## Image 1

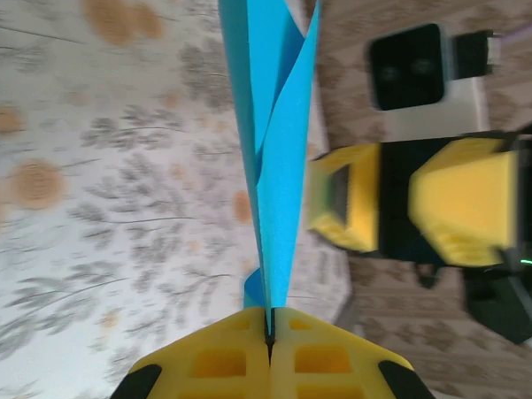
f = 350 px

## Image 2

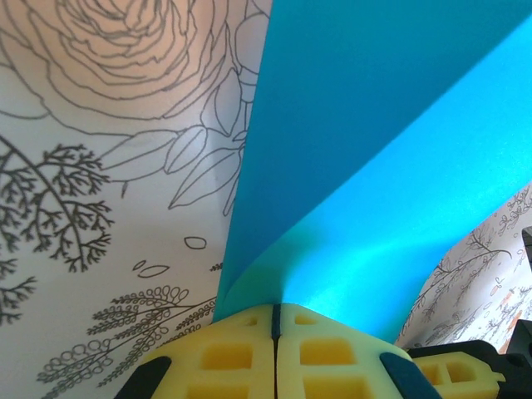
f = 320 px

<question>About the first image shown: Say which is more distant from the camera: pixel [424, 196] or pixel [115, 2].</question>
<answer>pixel [115, 2]</answer>
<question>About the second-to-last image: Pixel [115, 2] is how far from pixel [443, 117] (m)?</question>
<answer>0.250</answer>
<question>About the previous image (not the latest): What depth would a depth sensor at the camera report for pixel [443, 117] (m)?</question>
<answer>0.192</answer>
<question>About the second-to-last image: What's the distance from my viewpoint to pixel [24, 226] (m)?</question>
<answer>0.189</answer>
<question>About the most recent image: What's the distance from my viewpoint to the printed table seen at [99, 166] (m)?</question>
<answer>0.055</answer>
